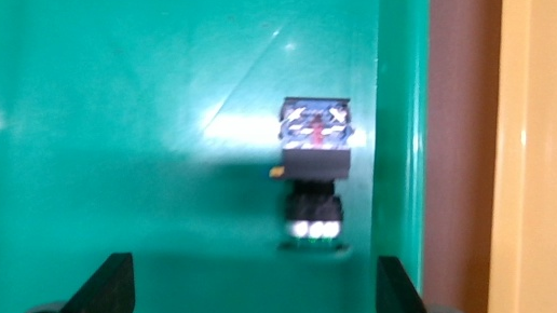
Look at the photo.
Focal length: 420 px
On which side of the green tray @ (138,4) does the gripper appear in the picture, right or left? right
To avoid the green tray @ (138,4), does the gripper need to move down or up in the image? down
